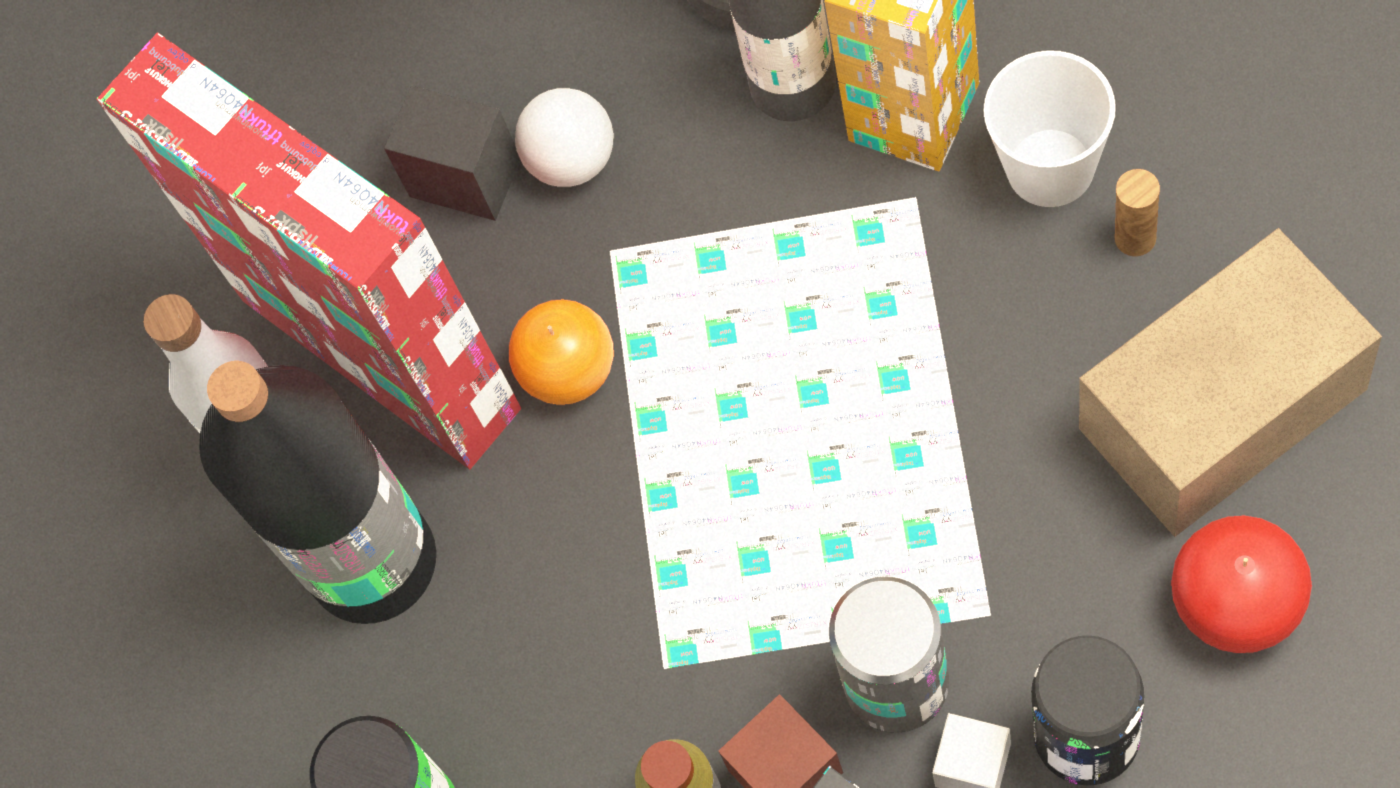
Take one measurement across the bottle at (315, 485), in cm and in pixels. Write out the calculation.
Physical size ≈ 8.6 cm
Edges: (259, 536), (368, 439)
Apparent size = sqrt((368 - 259)^2 + (536 - 439)^2) = 146 px
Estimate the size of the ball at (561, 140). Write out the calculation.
Physical size ≈ 6.5 cm
Edges: (530, 172), (598, 103)
Apparent size = sqrt((598 - 530)^2 + (172 - 103)^2) = 97 px
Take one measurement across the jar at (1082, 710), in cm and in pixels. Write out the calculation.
Physical size ≈ 6.3 cm
Edges: (1032, 710), (1142, 710)
Apparent size = 1142 - 1032 = 110 px
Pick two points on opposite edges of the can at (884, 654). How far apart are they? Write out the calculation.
Physical size ≈ 6.4 cm
Edges: (836, 663), (943, 645)
Apparent size = sqrt((943 - 836)^2 + (663 - 645)^2) = 109 px
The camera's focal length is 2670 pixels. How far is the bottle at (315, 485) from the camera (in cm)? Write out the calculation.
Depth = focal length * physical size / apparent size = 2670 * 8.6 / 146 = 157.3 cm
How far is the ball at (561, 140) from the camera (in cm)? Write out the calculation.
Depth = focal length * physical size / apparent size = 2670 * 6.5 / 97 = 178.9 cm
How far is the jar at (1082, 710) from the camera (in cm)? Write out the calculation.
Depth = focal length * physical size / apparent size = 2670 * 6.3 / 110 = 152.9 cm
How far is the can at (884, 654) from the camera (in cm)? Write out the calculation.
Depth = focal length * physical size / apparent size = 2670 * 6.4 / 109 = 156.8 cm
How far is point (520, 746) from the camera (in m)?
1.696
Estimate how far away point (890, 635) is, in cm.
156.4
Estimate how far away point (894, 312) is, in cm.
177.1
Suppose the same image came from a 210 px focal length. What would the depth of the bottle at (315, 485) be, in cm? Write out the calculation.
Depth = focal length * physical size / apparent size = 210 * 8.6 / 146 = 12.4 cm
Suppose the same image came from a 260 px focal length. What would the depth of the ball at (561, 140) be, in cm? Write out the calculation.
Depth = focal length * physical size / apparent size = 260 * 6.5 / 97 = 17.4 cm
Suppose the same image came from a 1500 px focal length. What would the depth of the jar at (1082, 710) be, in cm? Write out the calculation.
Depth = focal length * physical size / apparent size = 1500 * 6.3 / 110 = 85.9 cm
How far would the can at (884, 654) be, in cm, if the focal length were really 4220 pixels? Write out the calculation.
Depth = focal length * physical size / apparent size = 4220 * 6.4 / 109 = 247.8 cm
